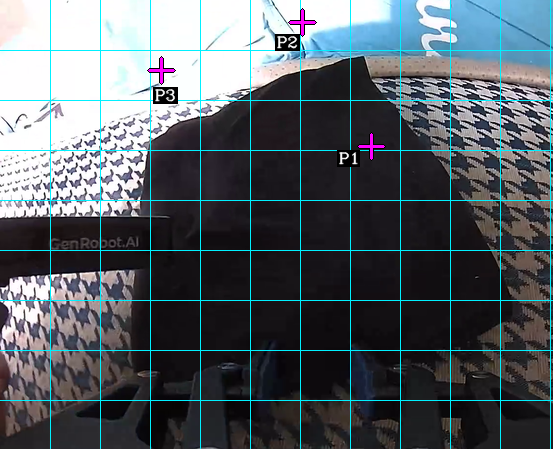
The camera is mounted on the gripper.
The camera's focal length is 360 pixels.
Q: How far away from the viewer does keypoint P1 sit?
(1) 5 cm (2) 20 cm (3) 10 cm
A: 2
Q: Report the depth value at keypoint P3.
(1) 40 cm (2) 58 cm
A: 1
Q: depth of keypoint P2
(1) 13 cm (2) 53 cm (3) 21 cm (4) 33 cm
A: 4
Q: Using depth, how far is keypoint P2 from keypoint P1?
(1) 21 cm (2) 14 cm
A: 1
